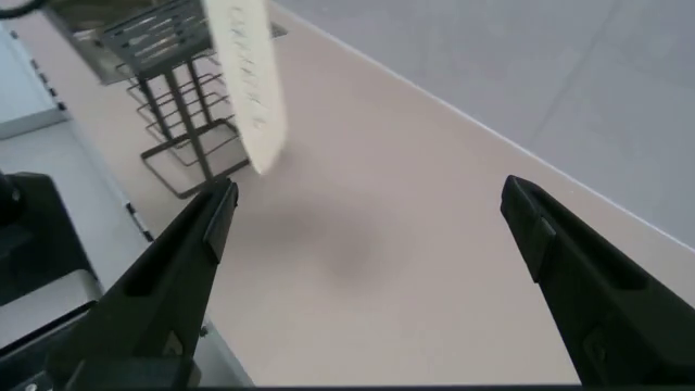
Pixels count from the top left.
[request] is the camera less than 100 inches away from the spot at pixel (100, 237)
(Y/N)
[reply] Y
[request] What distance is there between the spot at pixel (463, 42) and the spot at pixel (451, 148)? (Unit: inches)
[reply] 8.0 inches
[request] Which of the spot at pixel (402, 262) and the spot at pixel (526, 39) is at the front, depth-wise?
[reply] The spot at pixel (402, 262)
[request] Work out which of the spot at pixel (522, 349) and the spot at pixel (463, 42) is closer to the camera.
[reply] The spot at pixel (522, 349)
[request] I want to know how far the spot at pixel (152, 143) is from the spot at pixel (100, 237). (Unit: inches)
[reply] 36.2 inches
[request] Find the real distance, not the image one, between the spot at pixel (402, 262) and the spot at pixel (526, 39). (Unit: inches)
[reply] 15.9 inches
